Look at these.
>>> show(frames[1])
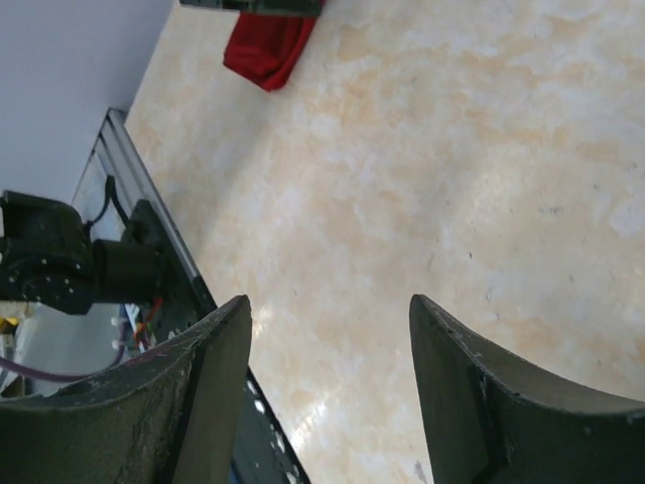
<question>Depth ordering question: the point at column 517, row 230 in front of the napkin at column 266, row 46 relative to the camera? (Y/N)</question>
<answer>Y</answer>
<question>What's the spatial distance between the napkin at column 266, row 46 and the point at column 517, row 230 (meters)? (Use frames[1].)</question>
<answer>Roughly 0.255 m in a straight line.</answer>
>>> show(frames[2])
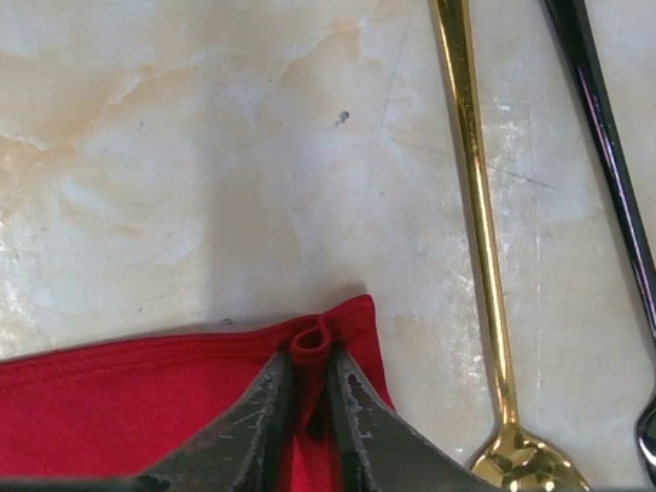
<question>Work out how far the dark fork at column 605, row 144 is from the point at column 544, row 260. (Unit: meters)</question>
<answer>approx 0.029 m</answer>
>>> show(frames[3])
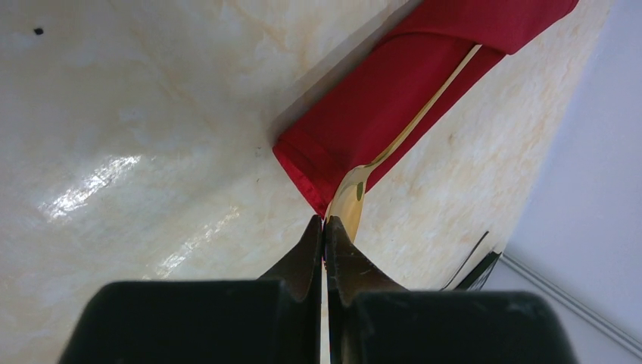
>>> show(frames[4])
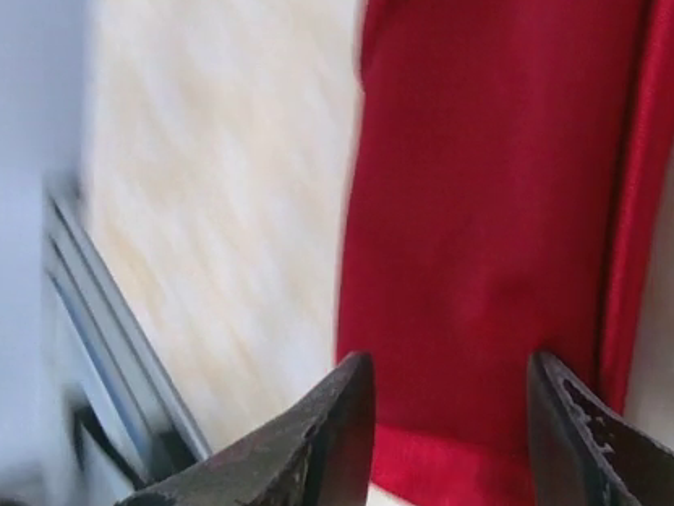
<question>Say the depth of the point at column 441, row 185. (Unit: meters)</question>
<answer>Maybe 0.157 m.</answer>
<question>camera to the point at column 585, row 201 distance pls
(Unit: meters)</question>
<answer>It's 0.128 m away.</answer>
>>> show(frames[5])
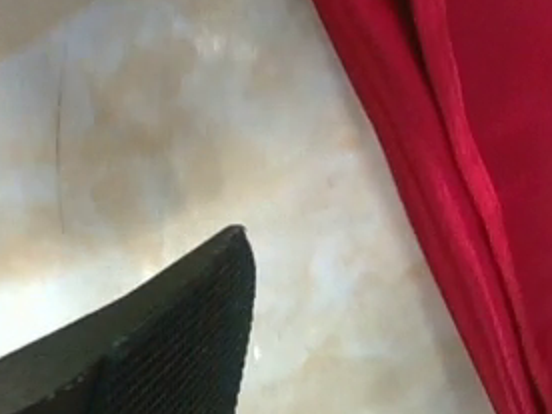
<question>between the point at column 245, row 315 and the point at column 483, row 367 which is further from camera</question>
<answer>The point at column 483, row 367 is further.</answer>
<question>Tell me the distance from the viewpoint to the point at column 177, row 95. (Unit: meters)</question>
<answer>0.152 m, roughly.</answer>
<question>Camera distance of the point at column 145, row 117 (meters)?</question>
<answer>Close to 0.152 m.</answer>
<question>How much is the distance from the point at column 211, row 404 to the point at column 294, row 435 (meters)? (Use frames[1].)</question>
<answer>Roughly 0.229 m.</answer>
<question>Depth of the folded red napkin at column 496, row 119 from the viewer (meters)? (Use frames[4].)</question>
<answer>About 0.142 m from the camera.</answer>
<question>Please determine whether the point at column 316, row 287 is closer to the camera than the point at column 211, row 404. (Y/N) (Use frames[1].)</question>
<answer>N</answer>
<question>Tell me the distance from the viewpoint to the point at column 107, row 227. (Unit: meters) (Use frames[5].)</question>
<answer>0.162 m.</answer>
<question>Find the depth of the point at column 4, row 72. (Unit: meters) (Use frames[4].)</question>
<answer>Roughly 0.459 m from the viewpoint.</answer>
